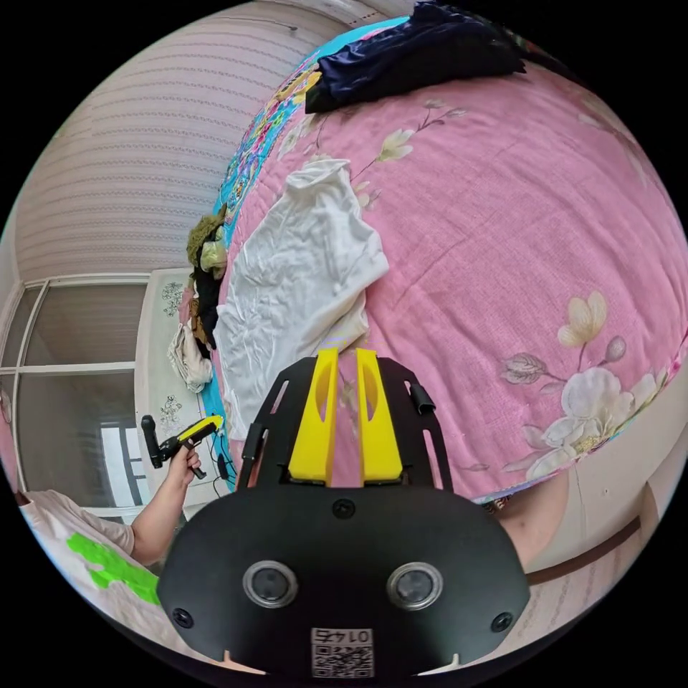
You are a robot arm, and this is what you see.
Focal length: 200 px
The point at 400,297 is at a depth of seven inches.
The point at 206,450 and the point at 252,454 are fifty-five inches apart.
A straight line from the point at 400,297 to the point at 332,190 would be eight inches long.
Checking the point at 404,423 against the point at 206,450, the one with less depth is the point at 404,423.
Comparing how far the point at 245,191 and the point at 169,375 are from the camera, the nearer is the point at 245,191.
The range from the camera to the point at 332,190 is nine inches.
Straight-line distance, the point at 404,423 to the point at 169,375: sixty-four inches.
